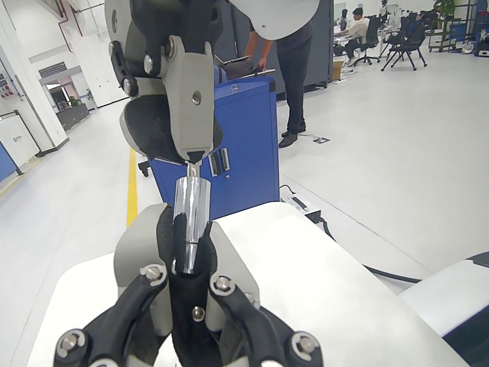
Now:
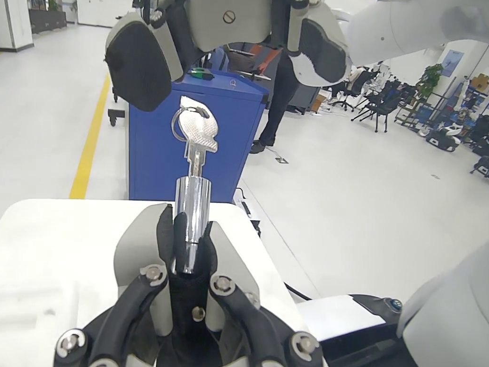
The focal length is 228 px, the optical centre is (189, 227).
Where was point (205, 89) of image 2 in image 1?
hidden
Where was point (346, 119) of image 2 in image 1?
[375, 72]
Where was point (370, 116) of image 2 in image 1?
[400, 57]
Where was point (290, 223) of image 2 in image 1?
[358, 201]
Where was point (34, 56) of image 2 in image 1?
[71, 147]
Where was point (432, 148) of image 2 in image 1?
[485, 60]
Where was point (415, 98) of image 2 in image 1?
[441, 19]
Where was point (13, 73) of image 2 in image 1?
[60, 167]
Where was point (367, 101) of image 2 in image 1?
[389, 45]
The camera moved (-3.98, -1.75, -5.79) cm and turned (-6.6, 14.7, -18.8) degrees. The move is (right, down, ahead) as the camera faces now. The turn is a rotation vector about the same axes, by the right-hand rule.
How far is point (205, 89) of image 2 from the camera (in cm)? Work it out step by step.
Match in image 1: hidden, so can't triangulate
Depth ≈ 95.5 cm
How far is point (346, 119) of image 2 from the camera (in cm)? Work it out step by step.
Match in image 1: (375, 72)
Lens distortion: too large to triangulate
Depth ≈ 479.9 cm
